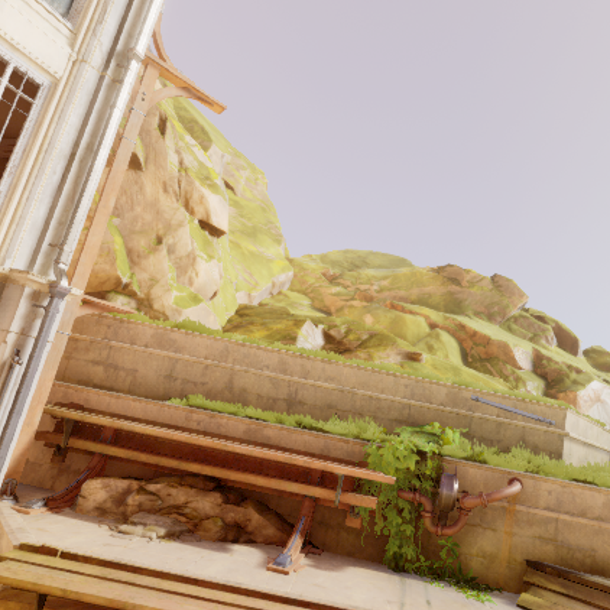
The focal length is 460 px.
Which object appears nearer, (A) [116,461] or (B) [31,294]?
(B) [31,294]

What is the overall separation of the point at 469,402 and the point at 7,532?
26.9 feet

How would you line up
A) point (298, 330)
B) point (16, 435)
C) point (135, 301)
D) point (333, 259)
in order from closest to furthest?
point (16, 435) < point (135, 301) < point (298, 330) < point (333, 259)

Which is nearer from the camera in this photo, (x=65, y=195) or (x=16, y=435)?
(x=16, y=435)

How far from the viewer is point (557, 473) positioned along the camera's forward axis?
784cm

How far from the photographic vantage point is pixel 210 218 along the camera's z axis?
604 inches

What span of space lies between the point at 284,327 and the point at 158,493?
22.9 ft

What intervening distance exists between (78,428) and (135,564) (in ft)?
14.0

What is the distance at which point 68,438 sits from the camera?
8985 millimetres

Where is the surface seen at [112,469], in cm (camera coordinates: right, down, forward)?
(-355, 311, 916)

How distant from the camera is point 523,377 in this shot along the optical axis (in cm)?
1630

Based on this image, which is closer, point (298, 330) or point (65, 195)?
point (65, 195)

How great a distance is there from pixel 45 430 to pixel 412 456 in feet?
23.3

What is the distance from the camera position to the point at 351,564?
739 centimetres

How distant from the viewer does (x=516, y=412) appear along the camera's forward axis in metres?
9.68

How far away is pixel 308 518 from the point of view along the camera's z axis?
308 inches

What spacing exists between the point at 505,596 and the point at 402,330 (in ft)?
38.0

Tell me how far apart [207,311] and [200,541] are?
743 cm

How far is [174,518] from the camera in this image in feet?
25.3

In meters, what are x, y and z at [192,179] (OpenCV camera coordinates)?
(-3.35, -3.85, 15.19)

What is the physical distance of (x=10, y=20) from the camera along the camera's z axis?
8.01m

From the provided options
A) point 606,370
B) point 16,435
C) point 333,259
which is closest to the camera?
point 16,435

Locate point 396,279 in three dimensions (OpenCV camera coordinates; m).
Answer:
(4.66, -1.22, 22.58)
